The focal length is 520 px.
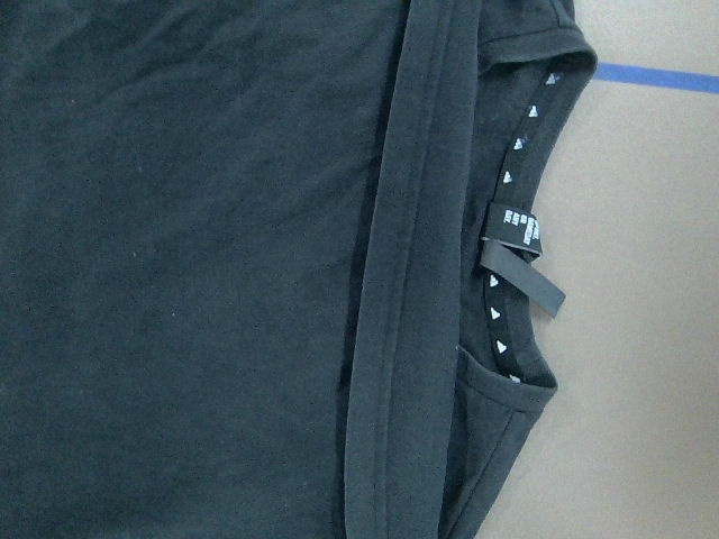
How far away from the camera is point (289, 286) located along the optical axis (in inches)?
11.60

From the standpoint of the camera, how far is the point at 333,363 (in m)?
0.294

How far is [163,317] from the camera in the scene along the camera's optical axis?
0.294 meters

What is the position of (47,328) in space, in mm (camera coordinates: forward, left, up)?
(293, 177, -34)

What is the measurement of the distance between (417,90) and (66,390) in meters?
0.254

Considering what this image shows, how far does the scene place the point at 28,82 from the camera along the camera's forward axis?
0.297m

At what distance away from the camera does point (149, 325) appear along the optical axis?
0.293m

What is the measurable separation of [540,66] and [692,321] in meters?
0.168

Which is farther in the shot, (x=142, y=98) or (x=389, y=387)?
(x=142, y=98)

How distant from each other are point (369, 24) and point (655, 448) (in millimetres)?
291

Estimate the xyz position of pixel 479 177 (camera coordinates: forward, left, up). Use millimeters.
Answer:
(296, -67, 51)

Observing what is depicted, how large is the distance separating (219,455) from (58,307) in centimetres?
12.4

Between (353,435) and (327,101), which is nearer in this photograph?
(353,435)

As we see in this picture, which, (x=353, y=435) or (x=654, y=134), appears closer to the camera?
(x=353, y=435)

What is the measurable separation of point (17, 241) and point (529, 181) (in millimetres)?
294

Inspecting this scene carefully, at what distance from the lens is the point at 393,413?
279mm

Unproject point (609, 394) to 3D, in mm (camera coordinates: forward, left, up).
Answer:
(293, -140, -72)

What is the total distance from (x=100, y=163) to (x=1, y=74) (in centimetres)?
7.8

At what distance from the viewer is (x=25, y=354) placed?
292mm

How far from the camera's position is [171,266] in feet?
0.967

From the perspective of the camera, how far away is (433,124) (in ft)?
0.903
